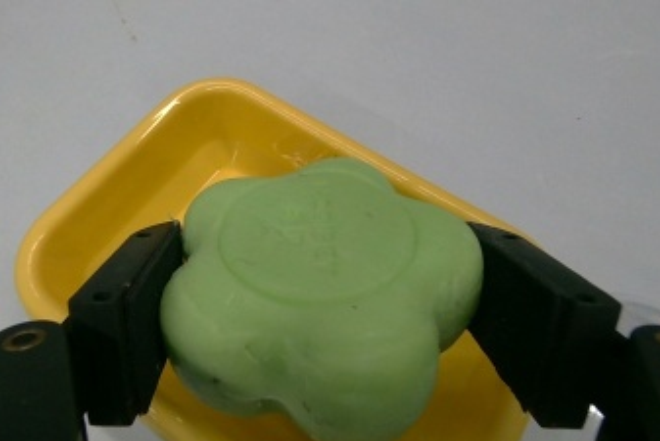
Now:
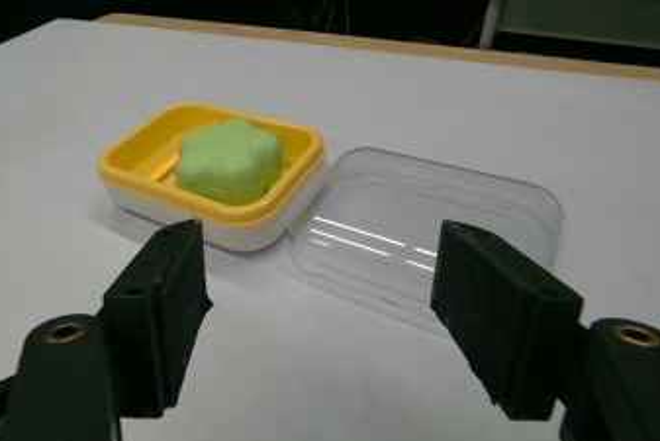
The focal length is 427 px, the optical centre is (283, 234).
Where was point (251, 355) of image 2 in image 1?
out of view
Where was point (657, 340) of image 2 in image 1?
on the gripper
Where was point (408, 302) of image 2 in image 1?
out of view
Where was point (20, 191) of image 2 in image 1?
out of view
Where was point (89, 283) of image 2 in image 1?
out of view
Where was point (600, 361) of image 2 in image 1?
on the gripper
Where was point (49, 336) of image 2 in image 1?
on the gripper
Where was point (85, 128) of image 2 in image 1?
[21, 59]
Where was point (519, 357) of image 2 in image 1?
on the gripper
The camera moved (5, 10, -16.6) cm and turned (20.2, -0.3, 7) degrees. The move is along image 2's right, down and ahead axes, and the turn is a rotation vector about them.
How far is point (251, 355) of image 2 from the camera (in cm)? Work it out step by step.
In image 1: out of view, so can't triangulate
Depth by eye ≈ 20.0 cm
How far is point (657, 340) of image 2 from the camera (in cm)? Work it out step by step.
In image 1: it moves with the camera, so can't triangulate
Depth by eye ≈ 6.4 cm
